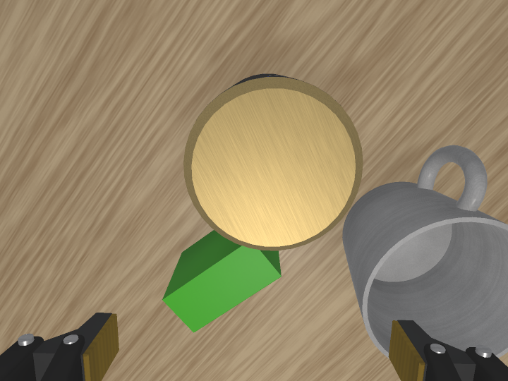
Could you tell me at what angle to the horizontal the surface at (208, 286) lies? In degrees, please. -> 0
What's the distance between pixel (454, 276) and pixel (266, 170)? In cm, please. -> 18.6
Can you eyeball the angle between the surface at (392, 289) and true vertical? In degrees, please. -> 6
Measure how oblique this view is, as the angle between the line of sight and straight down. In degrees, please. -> 18
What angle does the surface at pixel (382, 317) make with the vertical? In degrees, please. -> 5
